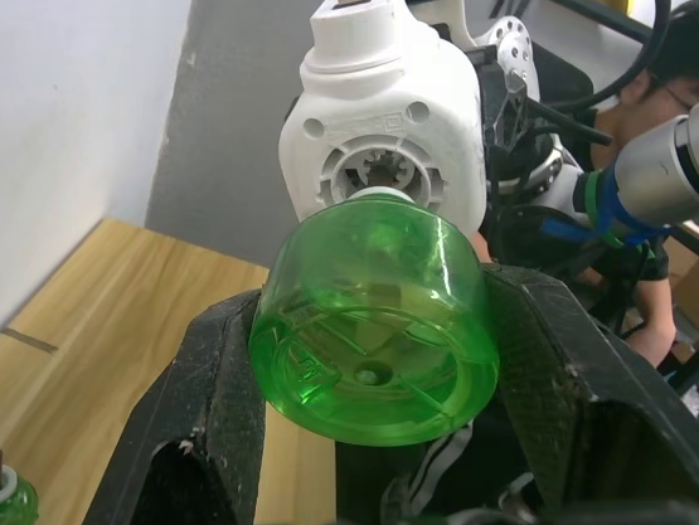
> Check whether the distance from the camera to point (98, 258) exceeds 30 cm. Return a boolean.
true
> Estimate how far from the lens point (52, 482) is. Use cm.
29.3 cm
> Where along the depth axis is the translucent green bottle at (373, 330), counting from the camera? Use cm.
8.6 cm
